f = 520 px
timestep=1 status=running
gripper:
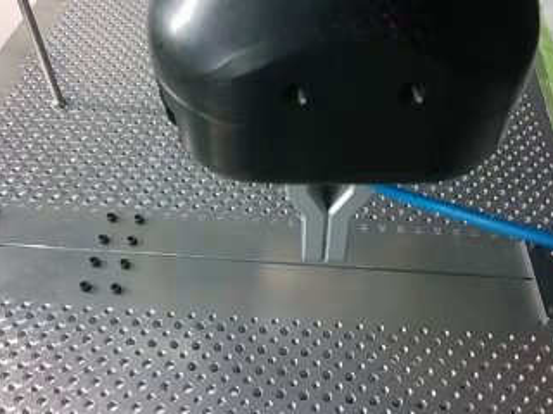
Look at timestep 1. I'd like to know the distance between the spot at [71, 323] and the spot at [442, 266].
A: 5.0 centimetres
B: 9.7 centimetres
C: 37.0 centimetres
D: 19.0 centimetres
C
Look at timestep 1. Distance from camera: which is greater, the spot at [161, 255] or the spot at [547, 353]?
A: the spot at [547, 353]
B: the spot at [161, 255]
B
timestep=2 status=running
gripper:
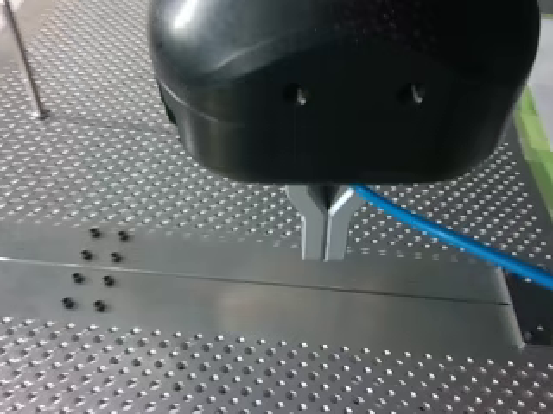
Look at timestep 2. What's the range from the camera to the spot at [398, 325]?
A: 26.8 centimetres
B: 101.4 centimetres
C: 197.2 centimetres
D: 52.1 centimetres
D
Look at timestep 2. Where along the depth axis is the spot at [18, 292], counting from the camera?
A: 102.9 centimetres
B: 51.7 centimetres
B
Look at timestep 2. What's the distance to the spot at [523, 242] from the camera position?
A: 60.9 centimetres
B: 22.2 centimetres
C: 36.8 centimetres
A
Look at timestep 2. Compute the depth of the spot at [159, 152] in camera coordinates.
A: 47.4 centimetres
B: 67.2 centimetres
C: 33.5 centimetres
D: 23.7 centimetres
B
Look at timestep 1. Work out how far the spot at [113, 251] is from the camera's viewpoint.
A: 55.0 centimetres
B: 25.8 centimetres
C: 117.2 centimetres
A
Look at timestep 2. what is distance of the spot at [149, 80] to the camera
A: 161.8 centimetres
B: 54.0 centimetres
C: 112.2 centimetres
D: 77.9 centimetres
D
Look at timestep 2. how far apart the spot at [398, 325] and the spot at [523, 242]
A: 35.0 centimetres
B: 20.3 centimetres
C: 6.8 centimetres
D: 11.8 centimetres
B
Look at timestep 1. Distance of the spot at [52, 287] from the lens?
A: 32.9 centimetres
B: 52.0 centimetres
B
